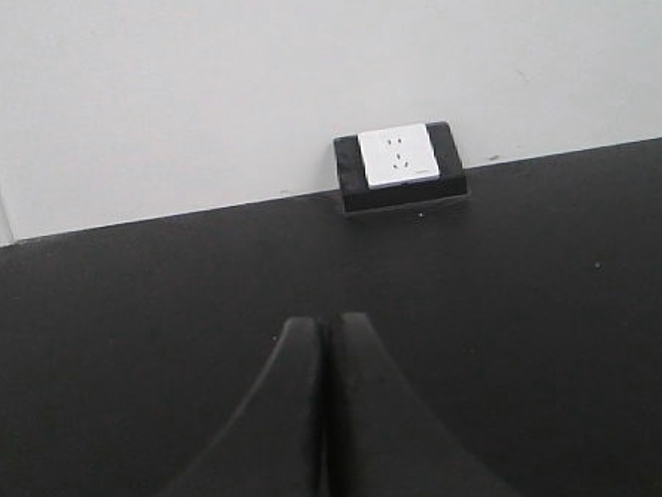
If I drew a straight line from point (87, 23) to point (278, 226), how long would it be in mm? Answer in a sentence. The straight-line distance between point (87, 23) and point (278, 226) is 317 mm.
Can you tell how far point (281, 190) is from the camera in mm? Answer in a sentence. In this image, the depth of point (281, 190) is roughly 927 mm.
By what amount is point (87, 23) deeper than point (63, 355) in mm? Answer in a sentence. The difference in camera distance, point (87, 23) minus point (63, 355), is 158 mm.
